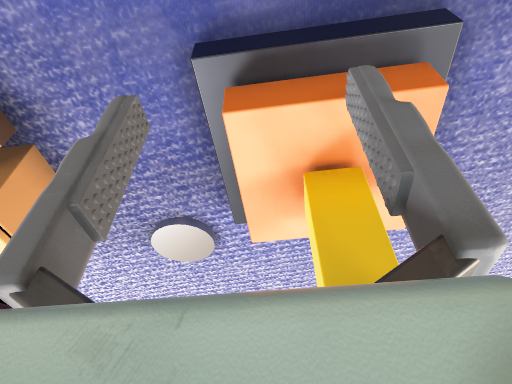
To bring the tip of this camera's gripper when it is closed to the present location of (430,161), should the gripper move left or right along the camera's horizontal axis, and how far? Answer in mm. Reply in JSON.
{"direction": "right", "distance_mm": 47}

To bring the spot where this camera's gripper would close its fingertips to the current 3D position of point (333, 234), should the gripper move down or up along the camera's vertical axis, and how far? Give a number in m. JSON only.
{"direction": "down", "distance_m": 0.067}

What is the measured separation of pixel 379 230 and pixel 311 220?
4.9 cm

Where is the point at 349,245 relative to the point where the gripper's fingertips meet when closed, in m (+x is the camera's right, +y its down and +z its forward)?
(0.069, 0.073, 0.094)

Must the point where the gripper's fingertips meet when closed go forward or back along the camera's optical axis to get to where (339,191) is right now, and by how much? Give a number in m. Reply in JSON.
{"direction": "forward", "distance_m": 0.130}

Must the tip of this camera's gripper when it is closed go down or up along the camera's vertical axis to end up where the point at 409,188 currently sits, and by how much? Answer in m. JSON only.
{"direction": "down", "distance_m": 0.036}

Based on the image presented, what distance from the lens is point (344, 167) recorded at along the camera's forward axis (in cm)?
29.2

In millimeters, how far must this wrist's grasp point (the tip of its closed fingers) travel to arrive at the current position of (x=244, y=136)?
137

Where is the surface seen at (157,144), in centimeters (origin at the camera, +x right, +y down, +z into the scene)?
(-11.4, -5.5, 37.6)

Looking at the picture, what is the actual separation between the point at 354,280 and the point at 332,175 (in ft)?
0.320

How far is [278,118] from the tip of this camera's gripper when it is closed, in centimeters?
12.9

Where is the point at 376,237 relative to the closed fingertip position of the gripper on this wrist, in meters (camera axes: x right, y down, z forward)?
(0.088, 0.068, 0.095)

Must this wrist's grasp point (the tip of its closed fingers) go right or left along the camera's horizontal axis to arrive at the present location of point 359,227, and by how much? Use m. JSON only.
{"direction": "right", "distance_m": 0.079}

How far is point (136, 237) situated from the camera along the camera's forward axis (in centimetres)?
49.9

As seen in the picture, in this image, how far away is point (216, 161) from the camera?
396 mm

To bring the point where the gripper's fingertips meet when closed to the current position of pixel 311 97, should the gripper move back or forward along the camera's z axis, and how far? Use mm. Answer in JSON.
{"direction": "forward", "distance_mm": 121}

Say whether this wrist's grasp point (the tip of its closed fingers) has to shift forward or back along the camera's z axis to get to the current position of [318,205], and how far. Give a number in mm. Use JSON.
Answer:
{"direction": "forward", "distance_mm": 122}

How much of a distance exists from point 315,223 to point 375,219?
43 millimetres

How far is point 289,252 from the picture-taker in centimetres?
53.4

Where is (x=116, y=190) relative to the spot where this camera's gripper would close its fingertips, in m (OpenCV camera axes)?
(-0.040, 0.036, -0.025)
